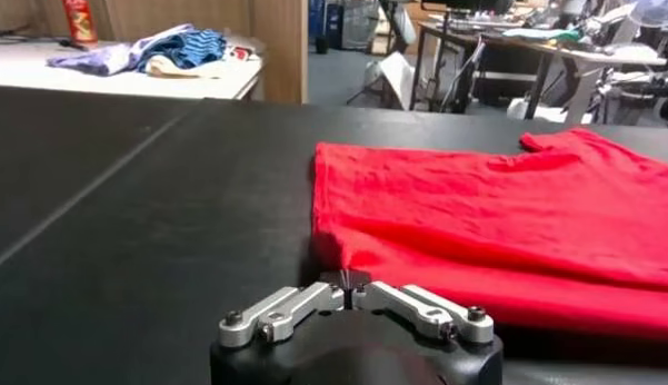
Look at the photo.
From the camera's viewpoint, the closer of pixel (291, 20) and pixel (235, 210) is pixel (235, 210).
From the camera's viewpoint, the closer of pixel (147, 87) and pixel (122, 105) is pixel (122, 105).
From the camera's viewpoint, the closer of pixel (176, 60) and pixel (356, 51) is pixel (176, 60).
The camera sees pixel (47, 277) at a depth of 0.260 metres.
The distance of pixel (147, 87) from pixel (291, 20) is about 0.474 metres.
